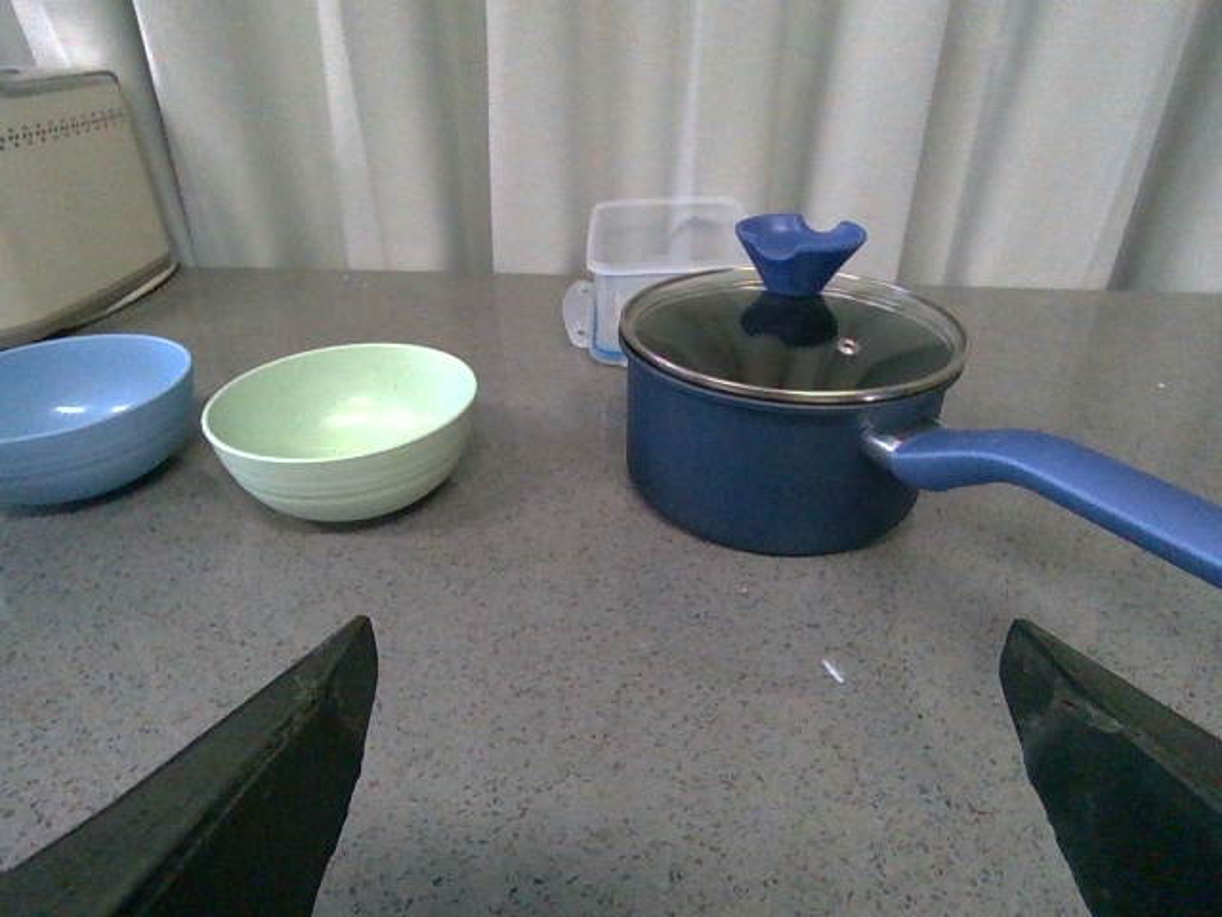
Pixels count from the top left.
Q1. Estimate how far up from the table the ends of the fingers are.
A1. About 6.1 inches.

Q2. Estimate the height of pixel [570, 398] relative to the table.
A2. About 0.0 inches.

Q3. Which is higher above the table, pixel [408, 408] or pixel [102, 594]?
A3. Pixel [408, 408].

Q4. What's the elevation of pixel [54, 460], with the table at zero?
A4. About 1.6 inches.

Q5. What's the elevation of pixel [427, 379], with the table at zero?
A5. About 1.7 inches.

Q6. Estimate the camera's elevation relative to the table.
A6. About 8.9 inches.

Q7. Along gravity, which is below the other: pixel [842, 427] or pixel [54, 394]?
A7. Pixel [54, 394].

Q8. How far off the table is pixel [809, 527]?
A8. About 0.8 inches.

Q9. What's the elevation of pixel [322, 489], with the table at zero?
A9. About 1.6 inches.

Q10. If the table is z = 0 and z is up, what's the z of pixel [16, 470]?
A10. About 1.5 inches.

